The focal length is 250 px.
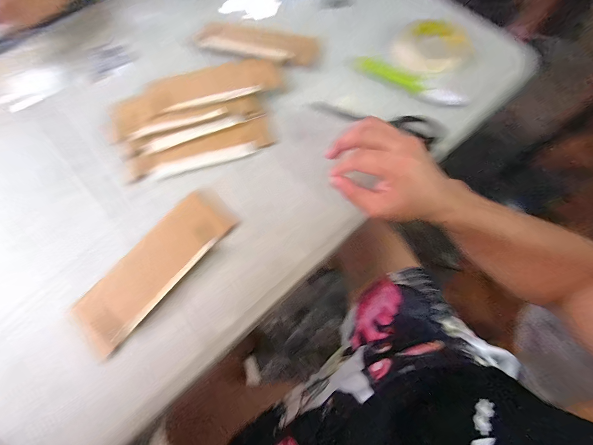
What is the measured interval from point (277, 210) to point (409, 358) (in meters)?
0.317

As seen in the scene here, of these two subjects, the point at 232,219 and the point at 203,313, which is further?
the point at 232,219

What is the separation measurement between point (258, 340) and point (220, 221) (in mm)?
819

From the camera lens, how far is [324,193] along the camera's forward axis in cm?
34.7

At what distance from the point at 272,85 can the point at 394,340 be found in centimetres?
46.1

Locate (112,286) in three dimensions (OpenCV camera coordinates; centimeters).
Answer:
(-21.1, 7.4, 28.8)

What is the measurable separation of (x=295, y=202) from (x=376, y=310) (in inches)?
10.96

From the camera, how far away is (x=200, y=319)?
0.285 m

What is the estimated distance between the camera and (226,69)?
1.222 ft

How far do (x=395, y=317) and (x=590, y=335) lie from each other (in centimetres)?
23.9

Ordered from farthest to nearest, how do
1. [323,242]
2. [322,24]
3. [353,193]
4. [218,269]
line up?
[322,24] → [323,242] → [218,269] → [353,193]

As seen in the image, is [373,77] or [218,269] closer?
[218,269]

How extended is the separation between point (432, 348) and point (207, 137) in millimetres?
474

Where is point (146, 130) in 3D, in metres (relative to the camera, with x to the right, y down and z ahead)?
(-0.210, -0.129, 0.352)

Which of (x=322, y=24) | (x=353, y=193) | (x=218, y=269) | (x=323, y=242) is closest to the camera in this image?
(x=353, y=193)

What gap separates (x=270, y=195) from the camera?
1.147ft

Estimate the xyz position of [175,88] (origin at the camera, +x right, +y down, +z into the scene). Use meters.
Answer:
(-0.181, -0.200, 0.374)

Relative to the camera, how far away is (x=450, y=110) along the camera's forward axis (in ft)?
1.168

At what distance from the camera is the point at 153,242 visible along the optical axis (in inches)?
12.19

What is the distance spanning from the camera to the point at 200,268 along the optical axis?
1.015 feet

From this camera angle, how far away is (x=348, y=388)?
16.17 inches

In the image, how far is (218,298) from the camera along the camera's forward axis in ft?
0.997

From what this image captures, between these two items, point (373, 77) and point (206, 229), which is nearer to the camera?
point (206, 229)
